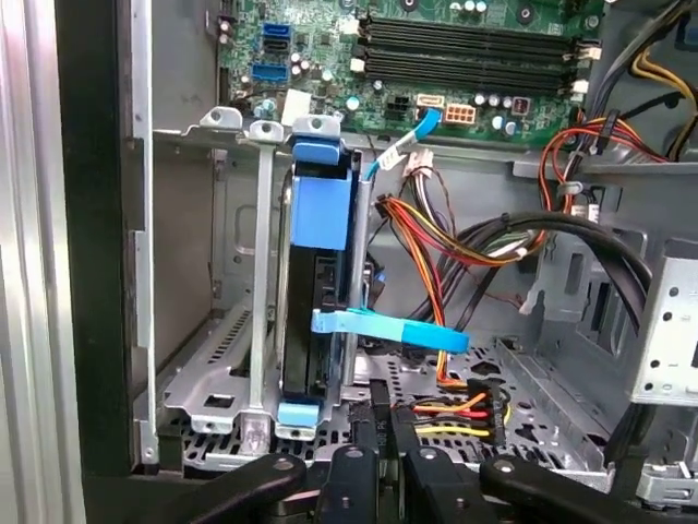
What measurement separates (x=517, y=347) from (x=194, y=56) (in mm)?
299

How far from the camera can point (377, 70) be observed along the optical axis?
0.906 ft

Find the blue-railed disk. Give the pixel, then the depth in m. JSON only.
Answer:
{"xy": [319, 307], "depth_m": 0.174}

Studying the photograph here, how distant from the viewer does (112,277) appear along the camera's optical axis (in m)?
0.150

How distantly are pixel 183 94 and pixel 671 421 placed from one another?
11.35 inches

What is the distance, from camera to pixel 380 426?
0.148 m

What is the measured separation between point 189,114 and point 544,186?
0.747 ft

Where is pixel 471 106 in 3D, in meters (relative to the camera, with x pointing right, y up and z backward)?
(0.081, 0.106, -0.283)

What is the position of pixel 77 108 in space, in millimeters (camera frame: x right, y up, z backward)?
(-87, 51, -137)

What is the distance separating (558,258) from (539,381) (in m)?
0.082

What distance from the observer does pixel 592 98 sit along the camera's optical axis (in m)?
0.289

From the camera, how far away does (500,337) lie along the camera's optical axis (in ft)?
1.108

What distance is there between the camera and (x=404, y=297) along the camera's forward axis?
0.329m

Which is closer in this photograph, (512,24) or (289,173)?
(289,173)

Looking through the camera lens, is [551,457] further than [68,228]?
Yes

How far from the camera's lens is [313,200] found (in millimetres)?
161

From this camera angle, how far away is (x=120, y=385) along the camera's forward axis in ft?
0.521

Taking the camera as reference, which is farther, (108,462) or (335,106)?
(335,106)
